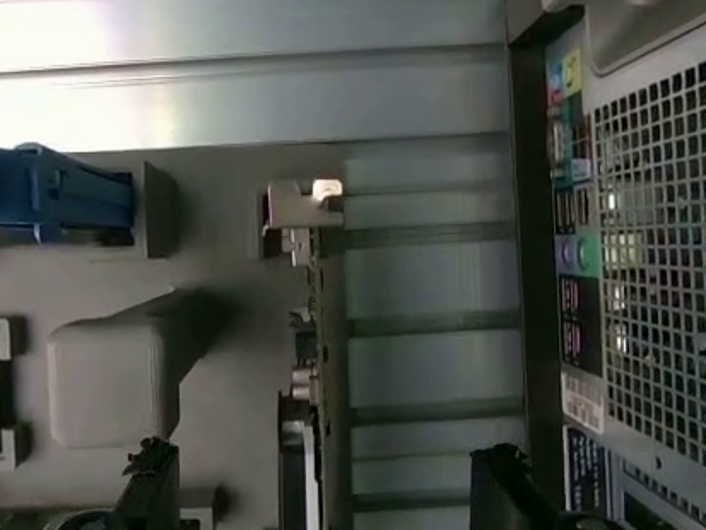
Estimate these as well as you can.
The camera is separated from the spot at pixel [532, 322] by 294 mm.
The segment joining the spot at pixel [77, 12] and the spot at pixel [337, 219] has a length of 191 mm.
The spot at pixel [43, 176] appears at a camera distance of 153 mm.
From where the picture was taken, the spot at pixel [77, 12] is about 287 mm away.
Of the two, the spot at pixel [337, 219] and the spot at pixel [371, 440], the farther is the spot at pixel [371, 440].
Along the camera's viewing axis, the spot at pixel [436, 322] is 306 mm out.
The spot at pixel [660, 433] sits 225 mm from the camera.
